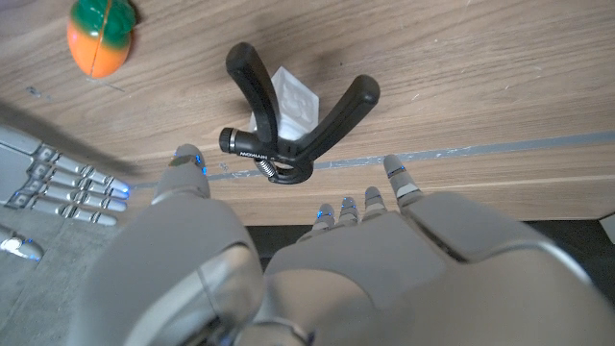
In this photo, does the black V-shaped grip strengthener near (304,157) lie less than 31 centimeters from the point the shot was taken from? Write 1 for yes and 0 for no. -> 1
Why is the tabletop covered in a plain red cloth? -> It isn't; it's a bare wood-grain surface.
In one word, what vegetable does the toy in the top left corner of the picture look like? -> Carrot
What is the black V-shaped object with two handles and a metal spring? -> It is a hand grip strengthener.
